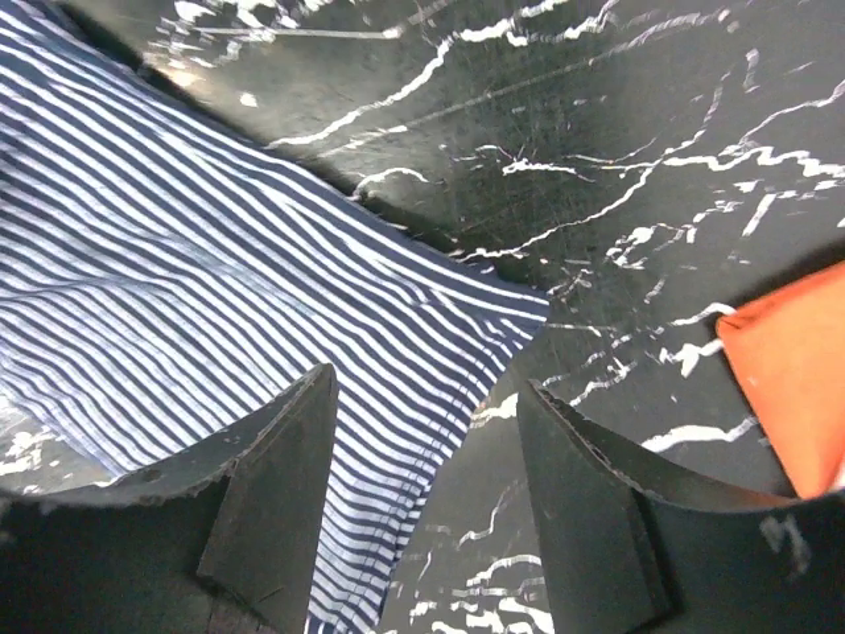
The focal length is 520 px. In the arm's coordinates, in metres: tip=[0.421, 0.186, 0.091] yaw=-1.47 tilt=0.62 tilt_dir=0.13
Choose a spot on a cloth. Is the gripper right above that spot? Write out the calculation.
Cloth: pixel (182, 270)
Spot straight below the gripper: (425, 336)
Gap right in the image ≈ -0.099 m
Gap up in the image ≈ 0.025 m
Image right, in the arm's axes = (cos(yaw), sin(yaw)) = (cos(-1.47), sin(-1.47)) = (0.101, -0.995)
Image up, in the arm's axes = (-sin(yaw), cos(yaw)) = (0.995, 0.101)
Move = gap right × image right + gap up × image up = -0.099 × (0.101, -0.995) + 0.025 × (0.995, 0.101) = (0.015, 0.101) m
Goal = tip + move = (0.421, 0.186) + (0.015, 0.101) = (0.436, 0.287) m
Length of the move = √(0.015² + 0.101²) = 0.102 m
Lined up (within 0.02 m)? 0.102 ≥ 0.02, so no
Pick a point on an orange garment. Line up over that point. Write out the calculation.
Orange garment: pixel (784, 337)
Spot straight below the gripper: (425, 336)
Gap right in the image ≈ 0.140 m
Gap up in the image ≈ 0.000 m
Image right, in the arm's axes = (cos(yaw), sin(yaw)) = (cos(-1.47), sin(-1.47)) = (0.101, -0.995)
Image up, in the arm's axes = (-sin(yaw), cos(yaw)) = (0.995, 0.101)
Move = gap right × image right + gap up × image up = 0.140 × (0.101, -0.995) + 0.000 × (0.995, 0.101) = (0.014, -0.139) m
Goal = tip + move = (0.421, 0.186) + (0.014, -0.139) = (0.435, 0.047) m
Length of the move = √(0.014² + (-0.139)²) = 0.140 m
Lined up to begin with (within 0.02 m)? 0.140 ≥ 0.02, so no
